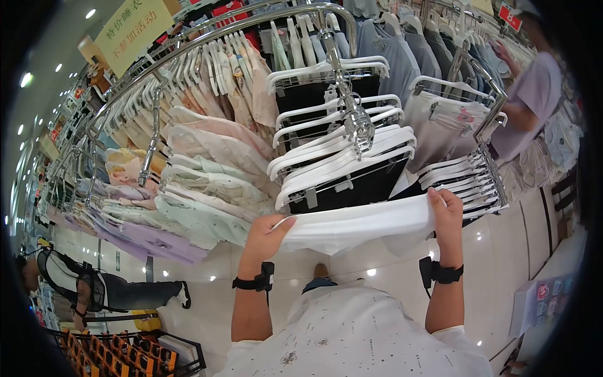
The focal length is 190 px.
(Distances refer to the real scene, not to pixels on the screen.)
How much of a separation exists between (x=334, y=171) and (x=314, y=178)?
0.140ft

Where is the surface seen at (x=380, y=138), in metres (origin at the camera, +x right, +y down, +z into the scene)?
(0.184, -0.094, 0.399)

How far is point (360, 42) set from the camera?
696mm

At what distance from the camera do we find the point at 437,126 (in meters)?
0.435

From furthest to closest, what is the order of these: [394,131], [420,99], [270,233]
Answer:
[420,99]
[394,131]
[270,233]

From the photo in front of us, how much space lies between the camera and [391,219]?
343 mm

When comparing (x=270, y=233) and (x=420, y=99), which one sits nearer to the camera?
(x=270, y=233)

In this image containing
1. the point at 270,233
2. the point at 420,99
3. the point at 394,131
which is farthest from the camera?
the point at 420,99

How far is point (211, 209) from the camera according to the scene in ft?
1.607

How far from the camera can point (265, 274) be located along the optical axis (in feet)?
1.330

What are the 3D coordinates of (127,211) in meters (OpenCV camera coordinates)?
(-0.695, 0.124, 0.551)

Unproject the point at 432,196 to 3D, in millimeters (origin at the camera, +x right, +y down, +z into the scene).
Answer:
(256, 30, 302)

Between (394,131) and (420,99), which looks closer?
(394,131)

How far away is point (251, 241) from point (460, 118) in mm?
728

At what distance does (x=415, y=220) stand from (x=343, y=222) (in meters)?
0.148

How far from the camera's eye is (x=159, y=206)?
0.525 m

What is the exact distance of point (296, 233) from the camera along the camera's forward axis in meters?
0.375

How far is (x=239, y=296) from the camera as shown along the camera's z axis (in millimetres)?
338

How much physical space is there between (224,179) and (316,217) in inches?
11.93

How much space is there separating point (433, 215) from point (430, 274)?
5.36 inches

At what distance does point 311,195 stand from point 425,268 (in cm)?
30.1

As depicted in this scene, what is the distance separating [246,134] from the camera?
0.637 m
